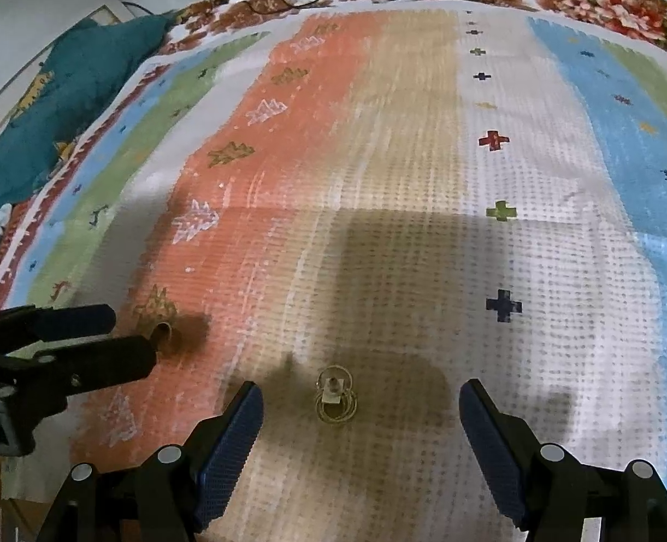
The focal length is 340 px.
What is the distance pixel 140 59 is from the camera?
0.551 meters

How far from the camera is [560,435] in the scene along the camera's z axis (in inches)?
3.90

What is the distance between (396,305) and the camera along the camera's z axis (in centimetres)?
14.9

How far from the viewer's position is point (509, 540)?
0.082 metres

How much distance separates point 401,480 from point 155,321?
16.0 cm

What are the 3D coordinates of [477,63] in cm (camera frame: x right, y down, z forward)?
(13.0, -20.4, 25.6)

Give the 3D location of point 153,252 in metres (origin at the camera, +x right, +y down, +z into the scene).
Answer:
(-0.128, -0.016, 0.215)

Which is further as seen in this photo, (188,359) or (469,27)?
(469,27)

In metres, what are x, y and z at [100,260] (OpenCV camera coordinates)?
(-0.194, -0.014, 0.231)

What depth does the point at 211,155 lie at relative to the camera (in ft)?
0.841

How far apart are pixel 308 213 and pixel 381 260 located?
5.5 centimetres

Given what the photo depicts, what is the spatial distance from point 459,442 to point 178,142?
0.333 meters

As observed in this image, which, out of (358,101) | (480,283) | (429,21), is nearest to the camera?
(480,283)

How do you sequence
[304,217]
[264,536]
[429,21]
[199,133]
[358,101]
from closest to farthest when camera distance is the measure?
[264,536]
[304,217]
[358,101]
[199,133]
[429,21]

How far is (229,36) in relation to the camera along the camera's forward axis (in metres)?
0.490

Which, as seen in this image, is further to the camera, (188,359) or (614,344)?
(188,359)

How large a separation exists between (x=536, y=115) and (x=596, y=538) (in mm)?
264

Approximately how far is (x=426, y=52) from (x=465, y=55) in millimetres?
39

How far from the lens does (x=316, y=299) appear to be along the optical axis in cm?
16.1

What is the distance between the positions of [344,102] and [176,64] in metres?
0.465

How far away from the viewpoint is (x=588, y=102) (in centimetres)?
19.8

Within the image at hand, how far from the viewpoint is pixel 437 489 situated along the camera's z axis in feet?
0.339

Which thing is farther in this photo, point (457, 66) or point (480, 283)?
point (457, 66)
